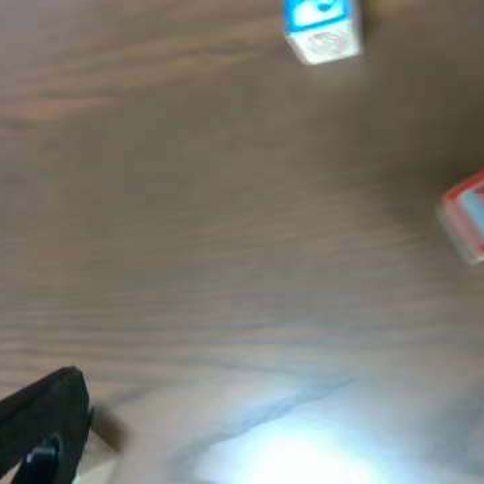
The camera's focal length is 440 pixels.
fingertip-to-block at [332, 35] distance ... 17.8 cm
